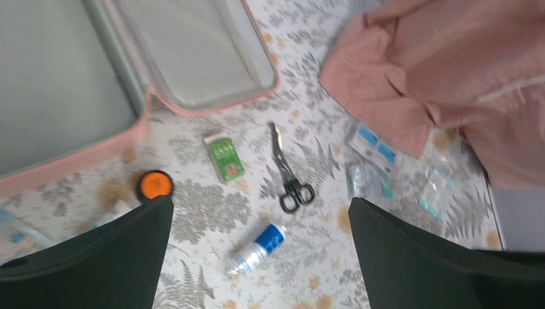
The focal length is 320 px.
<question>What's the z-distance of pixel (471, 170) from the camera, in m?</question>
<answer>0.675 m</answer>
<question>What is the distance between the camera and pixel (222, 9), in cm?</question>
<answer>48.1 cm</answer>
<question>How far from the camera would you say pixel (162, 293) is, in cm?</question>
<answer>40.4 cm</answer>
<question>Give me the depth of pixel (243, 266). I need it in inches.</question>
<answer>16.6 in</answer>
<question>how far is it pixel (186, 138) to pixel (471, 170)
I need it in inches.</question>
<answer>23.4 in</answer>
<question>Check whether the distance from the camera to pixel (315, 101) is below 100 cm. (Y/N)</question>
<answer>Y</answer>
